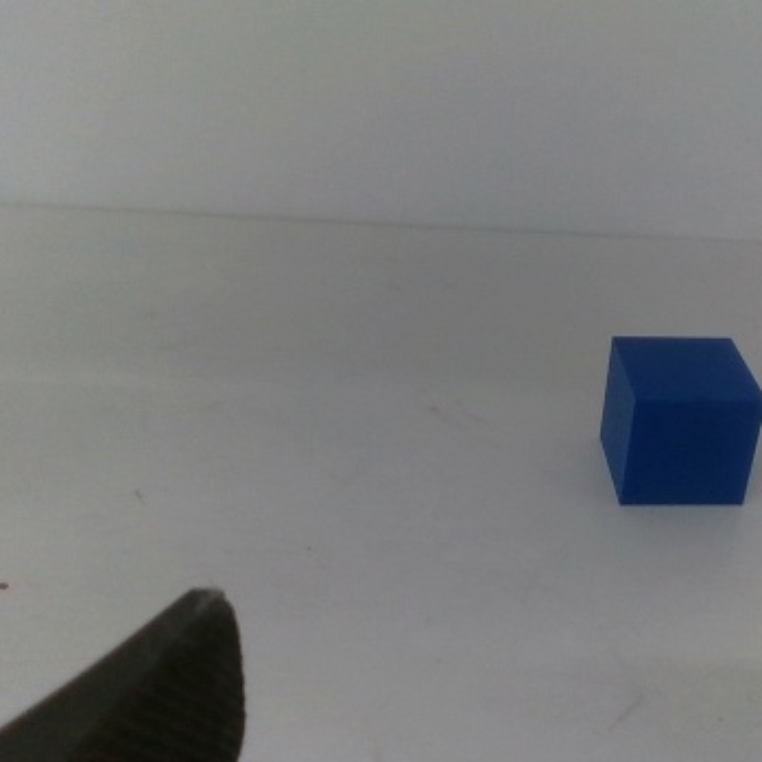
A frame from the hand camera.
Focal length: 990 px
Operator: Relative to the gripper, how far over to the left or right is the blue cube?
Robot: Right by 7.0 centimetres.
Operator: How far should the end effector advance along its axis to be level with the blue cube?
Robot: About 25.6 centimetres.
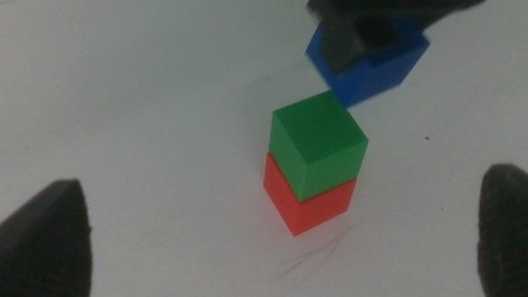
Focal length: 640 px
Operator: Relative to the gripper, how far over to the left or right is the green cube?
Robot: Right by 3.0 centimetres.
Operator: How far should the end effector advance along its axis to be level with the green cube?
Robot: About 28.9 centimetres.
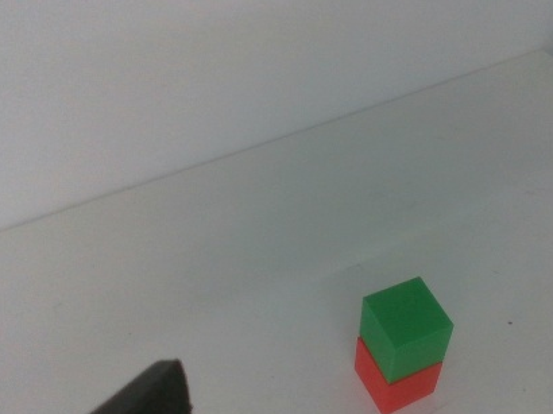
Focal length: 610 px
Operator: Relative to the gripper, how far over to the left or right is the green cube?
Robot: Right by 3.0 centimetres.
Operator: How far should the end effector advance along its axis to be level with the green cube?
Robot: About 29.2 centimetres.
